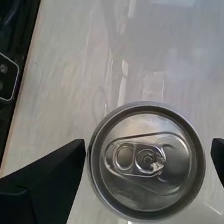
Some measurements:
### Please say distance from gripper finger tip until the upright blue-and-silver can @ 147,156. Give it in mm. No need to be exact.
19 mm.

